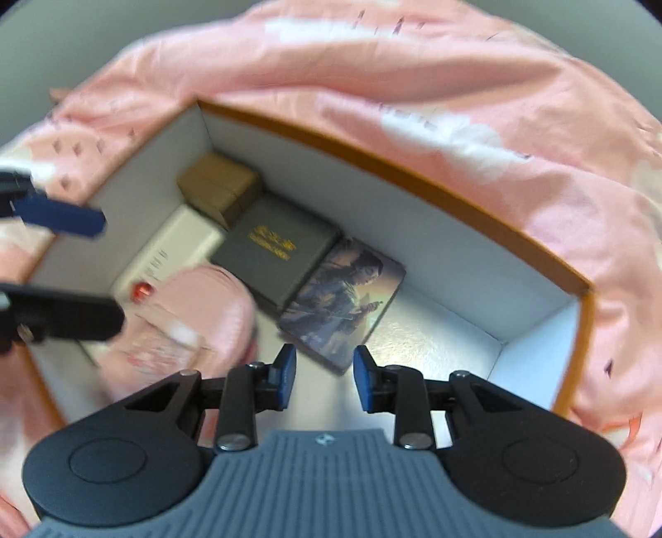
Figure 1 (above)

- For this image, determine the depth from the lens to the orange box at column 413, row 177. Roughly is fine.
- The depth is 14 centimeters.
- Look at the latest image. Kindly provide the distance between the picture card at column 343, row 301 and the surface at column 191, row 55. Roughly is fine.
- Roughly 37 centimeters.
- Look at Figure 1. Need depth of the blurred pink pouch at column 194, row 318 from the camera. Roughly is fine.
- Roughly 18 centimeters.
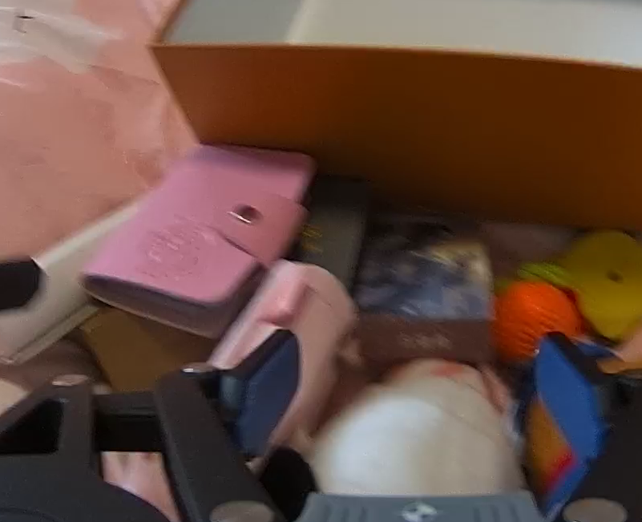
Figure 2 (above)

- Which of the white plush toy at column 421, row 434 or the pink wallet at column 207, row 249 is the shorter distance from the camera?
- The closer one is the white plush toy.
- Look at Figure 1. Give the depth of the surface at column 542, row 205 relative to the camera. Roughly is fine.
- Roughly 21 centimeters from the viewpoint.
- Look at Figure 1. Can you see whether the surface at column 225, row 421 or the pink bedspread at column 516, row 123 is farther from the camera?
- It would be the pink bedspread at column 516, row 123.
